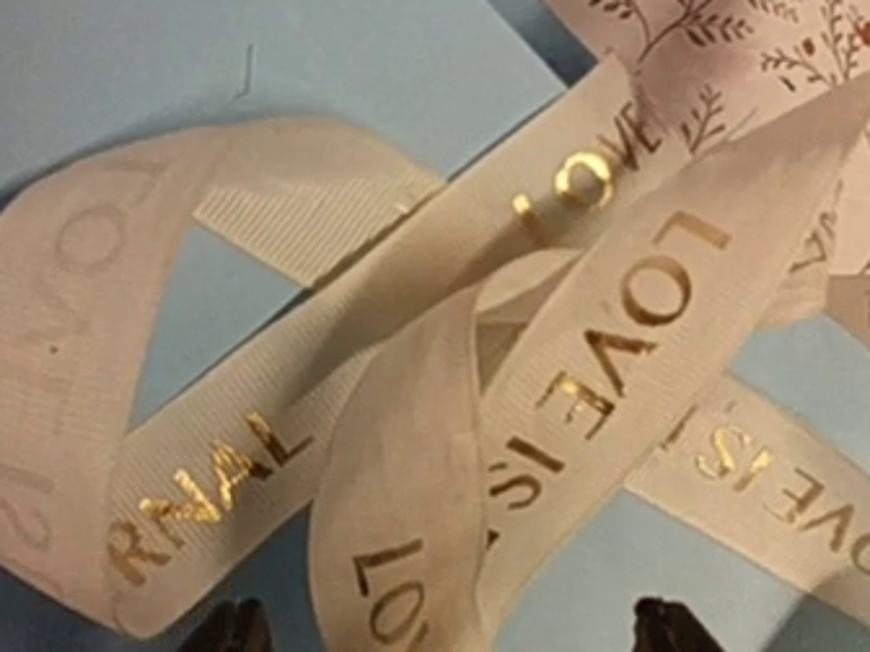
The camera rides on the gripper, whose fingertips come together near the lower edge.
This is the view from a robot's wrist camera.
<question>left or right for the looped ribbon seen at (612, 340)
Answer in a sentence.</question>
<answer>For alignment with the looped ribbon seen at (612, 340), the direction of travel is right.</answer>
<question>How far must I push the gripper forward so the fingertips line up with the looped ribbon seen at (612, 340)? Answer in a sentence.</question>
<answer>The axial distance from the jaws to the looped ribbon seen at (612, 340) is 3 cm.</answer>
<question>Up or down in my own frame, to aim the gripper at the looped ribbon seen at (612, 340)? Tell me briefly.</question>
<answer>Move the gripper up.</answer>
